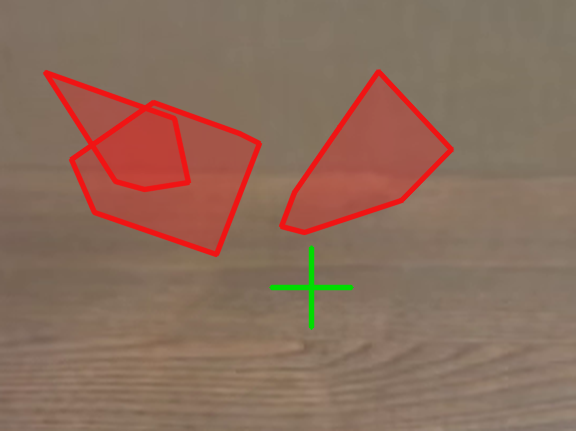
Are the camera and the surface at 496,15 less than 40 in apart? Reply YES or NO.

YES.

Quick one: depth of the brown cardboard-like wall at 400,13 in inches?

22.4 in.

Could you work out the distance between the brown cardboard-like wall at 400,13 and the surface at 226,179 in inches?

8.3 in.

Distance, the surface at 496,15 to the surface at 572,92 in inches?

3.6 in.

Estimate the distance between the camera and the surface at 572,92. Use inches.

22.0 in.

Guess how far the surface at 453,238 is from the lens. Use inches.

19.8 in.

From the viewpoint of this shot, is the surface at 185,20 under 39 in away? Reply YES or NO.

YES.

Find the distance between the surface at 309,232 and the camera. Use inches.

21.0 in.

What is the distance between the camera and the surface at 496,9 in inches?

21.6 in.

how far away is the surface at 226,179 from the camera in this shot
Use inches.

25.4 in.

